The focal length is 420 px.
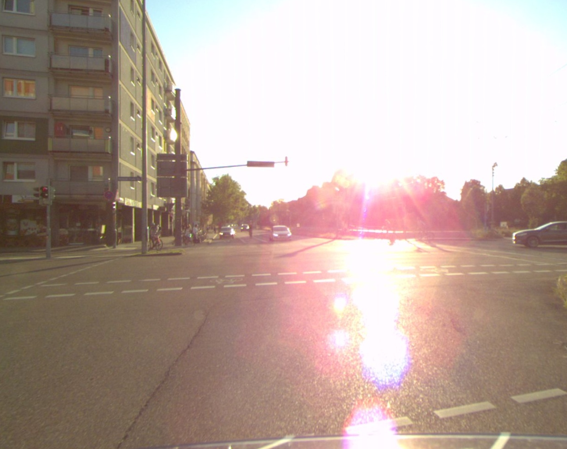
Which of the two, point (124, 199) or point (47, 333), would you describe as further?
point (124, 199)

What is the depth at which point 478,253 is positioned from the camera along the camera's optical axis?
61.5 ft

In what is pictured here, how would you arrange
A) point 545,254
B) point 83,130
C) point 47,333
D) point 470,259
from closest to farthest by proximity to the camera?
point 47,333
point 470,259
point 545,254
point 83,130

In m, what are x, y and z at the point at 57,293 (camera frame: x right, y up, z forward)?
(-5.13, -1.62, 11.20)

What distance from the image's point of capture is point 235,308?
26.8 ft

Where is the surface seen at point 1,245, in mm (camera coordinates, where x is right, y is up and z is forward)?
(-18677, -1471, 33299)

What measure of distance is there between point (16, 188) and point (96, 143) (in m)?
5.91

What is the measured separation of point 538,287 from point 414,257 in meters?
8.09

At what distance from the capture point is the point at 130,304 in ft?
30.4

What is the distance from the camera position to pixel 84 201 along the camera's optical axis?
32346 mm

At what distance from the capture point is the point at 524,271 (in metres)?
11.6

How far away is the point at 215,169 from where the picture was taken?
3325 centimetres

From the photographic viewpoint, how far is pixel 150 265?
54.1ft

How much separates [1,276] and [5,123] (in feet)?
69.8

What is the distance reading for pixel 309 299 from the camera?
8.63 meters

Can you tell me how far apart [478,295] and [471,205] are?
62.7 m

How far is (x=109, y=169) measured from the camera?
33.0 metres

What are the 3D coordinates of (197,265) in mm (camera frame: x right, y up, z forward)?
(-2841, -1481, 16130)

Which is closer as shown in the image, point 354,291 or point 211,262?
point 354,291

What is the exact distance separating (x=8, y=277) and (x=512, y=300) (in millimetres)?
14449

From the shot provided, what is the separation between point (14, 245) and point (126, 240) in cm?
710

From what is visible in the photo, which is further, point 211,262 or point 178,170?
point 178,170

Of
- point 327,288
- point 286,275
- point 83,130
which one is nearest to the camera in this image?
point 327,288
